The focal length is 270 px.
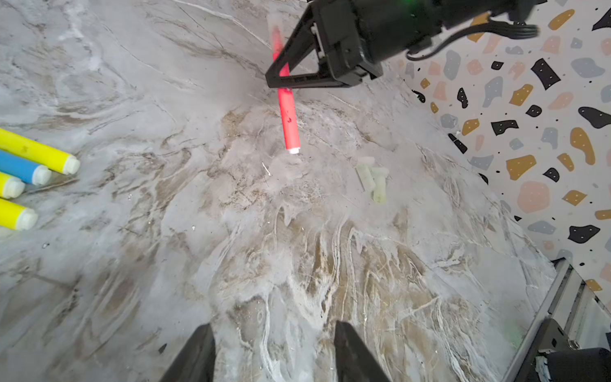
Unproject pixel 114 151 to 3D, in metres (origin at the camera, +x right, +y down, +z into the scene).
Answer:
(-0.175, -0.034, 0.235)

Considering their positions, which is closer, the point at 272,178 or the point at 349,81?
the point at 349,81

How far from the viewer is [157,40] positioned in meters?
0.331

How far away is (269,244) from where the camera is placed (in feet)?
0.890

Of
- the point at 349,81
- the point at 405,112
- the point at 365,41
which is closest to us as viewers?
the point at 365,41

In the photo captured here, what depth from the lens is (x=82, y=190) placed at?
0.675 ft

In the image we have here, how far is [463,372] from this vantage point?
1.044 ft

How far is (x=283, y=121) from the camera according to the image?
28.9 cm

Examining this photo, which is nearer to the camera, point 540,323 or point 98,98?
point 98,98

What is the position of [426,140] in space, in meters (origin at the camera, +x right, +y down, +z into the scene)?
(0.235, -0.094, 0.569)

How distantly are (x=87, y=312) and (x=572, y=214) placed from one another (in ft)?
2.524

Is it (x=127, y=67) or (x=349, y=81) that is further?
(x=127, y=67)

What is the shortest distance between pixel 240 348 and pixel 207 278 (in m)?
0.056

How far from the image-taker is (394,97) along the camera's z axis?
0.600 metres

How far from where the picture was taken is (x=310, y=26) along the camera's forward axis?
23.9 centimetres

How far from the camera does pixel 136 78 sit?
11.26 inches

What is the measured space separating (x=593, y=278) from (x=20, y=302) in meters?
0.838

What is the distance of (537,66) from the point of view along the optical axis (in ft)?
1.874

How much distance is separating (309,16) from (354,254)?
230 millimetres

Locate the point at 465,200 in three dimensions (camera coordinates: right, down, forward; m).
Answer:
(0.279, 0.015, 0.520)

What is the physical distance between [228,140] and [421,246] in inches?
11.23

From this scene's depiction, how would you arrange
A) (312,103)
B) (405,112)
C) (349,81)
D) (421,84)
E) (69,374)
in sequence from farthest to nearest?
(421,84), (405,112), (312,103), (349,81), (69,374)
